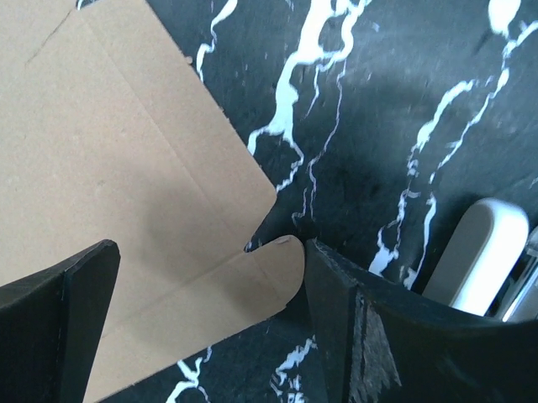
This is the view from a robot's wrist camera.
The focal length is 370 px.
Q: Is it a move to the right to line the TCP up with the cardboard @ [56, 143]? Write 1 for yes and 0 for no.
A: 0
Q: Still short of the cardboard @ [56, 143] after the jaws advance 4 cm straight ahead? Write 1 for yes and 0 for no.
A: 1
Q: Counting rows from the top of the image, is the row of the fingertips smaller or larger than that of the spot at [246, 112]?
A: larger
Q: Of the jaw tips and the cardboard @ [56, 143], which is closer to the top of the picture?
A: the cardboard @ [56, 143]
